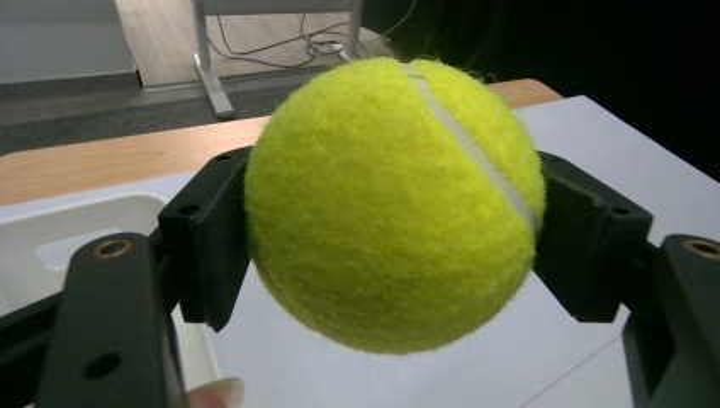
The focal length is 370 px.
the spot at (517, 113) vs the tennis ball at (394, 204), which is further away the spot at (517, 113)
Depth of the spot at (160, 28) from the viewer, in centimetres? approx. 196.7 centimetres
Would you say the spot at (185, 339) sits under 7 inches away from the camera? no
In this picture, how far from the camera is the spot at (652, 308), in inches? approx. 2.6 inches
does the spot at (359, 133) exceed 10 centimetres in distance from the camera no
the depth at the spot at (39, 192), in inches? approx. 12.8 inches
